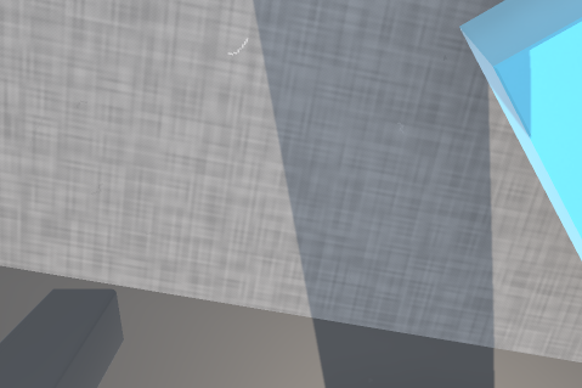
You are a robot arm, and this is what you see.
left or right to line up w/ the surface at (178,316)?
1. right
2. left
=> 2
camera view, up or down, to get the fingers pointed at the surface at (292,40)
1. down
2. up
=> 2
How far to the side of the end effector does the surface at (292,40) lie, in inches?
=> Left 0.7 inches.
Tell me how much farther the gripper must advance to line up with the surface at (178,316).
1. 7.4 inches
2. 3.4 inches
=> 2
